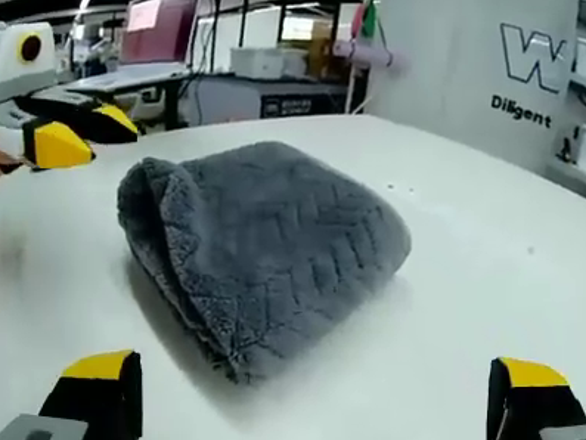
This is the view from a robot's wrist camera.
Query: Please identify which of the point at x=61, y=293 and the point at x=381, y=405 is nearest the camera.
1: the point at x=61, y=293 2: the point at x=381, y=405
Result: 2
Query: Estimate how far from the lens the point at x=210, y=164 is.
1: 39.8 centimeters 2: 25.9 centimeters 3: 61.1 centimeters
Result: 2
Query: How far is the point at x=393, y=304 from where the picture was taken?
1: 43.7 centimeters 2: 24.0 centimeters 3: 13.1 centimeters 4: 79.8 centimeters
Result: 2
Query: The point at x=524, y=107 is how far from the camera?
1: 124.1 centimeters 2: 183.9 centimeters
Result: 2
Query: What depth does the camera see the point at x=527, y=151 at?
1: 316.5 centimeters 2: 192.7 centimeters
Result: 2
